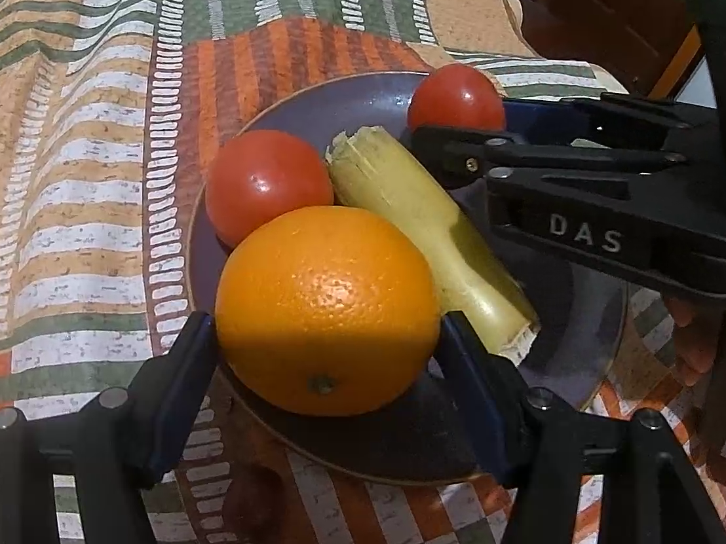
Someone ordered these by distance from the lens, farthest first: the orange at (326, 302), then the yellow corn cob. Is that wrong or correct?
Answer:
Wrong
Suppose a depth-based mist overlay is applied to the picture. Which of the yellow corn cob or the orange at (326, 302) would be hidden more by the mist?
Answer:
The yellow corn cob
